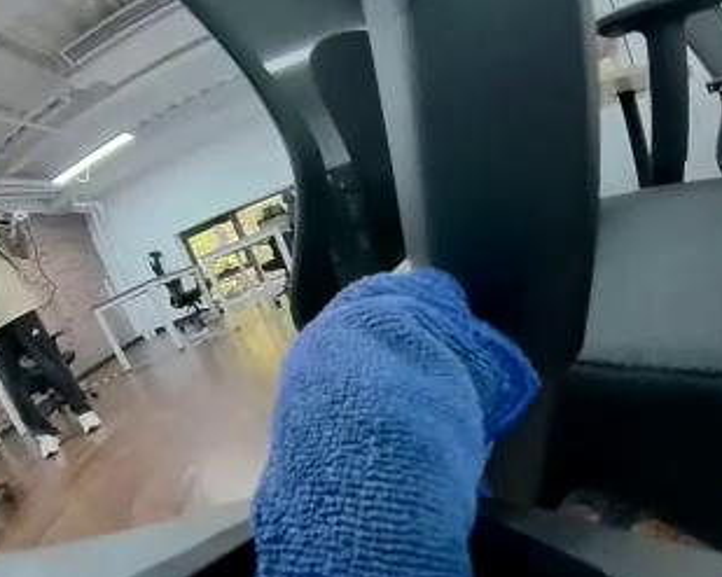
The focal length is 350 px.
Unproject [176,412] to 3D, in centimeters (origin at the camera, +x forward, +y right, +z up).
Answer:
(160.4, -93.9, -61.2)

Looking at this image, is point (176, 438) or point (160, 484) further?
point (176, 438)

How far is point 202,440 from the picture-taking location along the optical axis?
3.982 ft

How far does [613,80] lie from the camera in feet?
2.832

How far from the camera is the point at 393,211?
33.8 centimetres

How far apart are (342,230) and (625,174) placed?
260.0 centimetres

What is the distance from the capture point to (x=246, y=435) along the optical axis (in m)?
1.140

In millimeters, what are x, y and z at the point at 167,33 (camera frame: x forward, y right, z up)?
(2506, -1662, 2220)

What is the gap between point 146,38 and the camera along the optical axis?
2.416 m

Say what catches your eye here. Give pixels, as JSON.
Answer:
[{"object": "cloth", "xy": [368, 505]}, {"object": "person", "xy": [8, 304]}]

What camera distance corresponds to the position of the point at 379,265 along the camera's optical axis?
13.26 inches

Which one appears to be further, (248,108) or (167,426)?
(248,108)

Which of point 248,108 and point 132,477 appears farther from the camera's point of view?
point 248,108

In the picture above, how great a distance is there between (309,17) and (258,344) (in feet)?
7.221

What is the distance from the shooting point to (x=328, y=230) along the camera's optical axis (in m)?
0.294

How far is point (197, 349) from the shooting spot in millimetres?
2980

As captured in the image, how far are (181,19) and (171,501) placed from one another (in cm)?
339.1

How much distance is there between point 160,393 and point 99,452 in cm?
62.1
